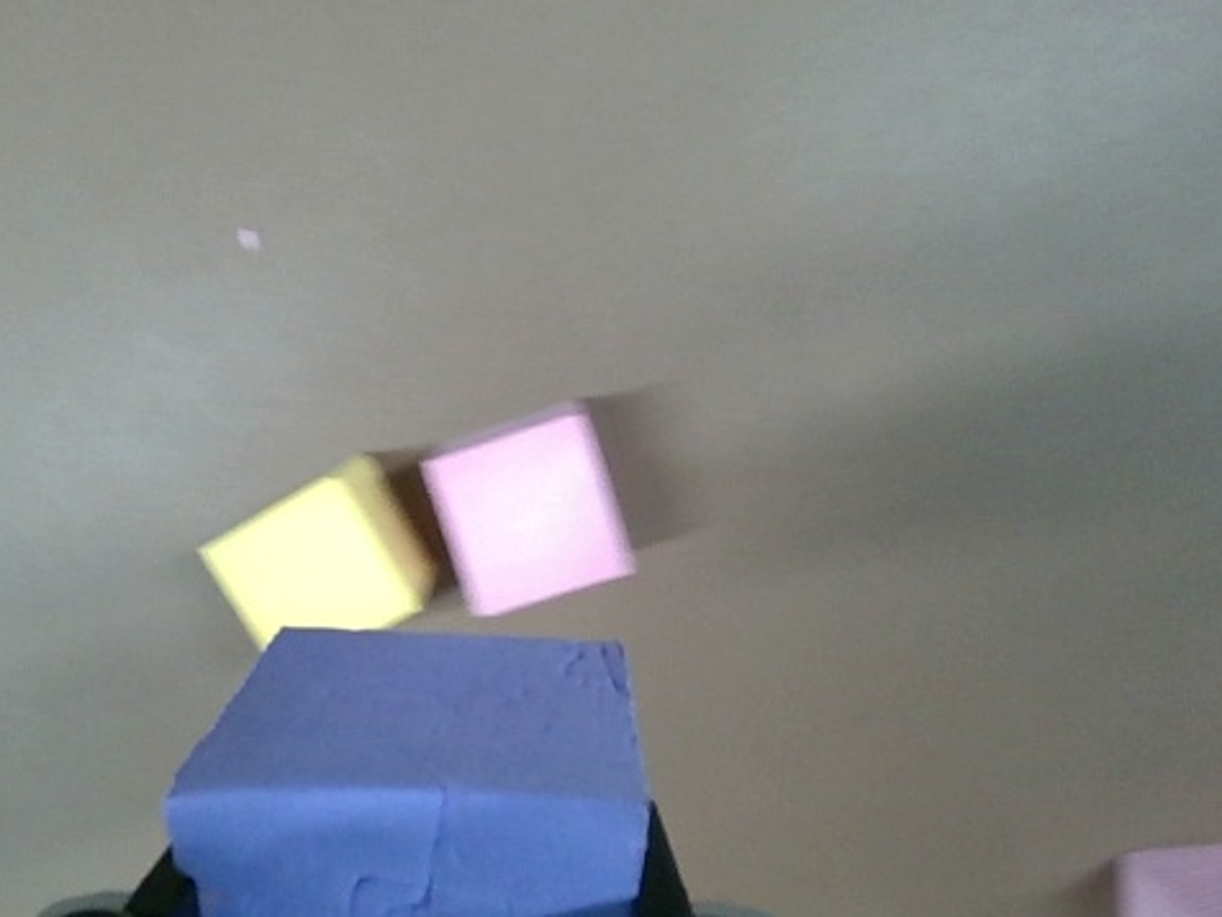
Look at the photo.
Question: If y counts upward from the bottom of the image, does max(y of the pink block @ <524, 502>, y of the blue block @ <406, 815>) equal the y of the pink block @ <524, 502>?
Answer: Yes.

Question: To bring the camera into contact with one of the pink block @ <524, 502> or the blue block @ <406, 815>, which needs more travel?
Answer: The pink block.

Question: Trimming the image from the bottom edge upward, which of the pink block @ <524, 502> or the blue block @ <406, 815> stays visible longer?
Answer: The pink block.

